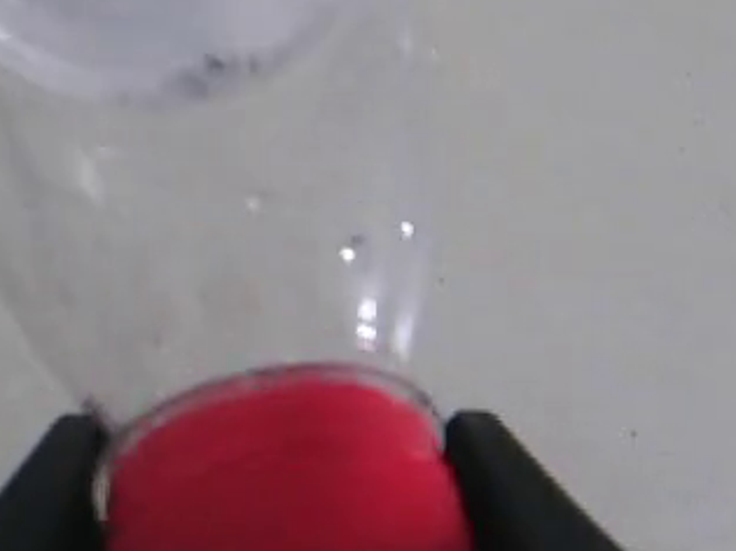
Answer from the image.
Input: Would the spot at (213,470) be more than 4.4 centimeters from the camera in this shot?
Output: Yep.
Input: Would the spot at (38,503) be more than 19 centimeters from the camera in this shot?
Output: Nope.
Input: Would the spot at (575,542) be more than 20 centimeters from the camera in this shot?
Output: Nope.
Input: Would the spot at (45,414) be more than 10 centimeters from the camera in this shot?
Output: Yep.
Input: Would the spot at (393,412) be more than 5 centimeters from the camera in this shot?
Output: Yep.
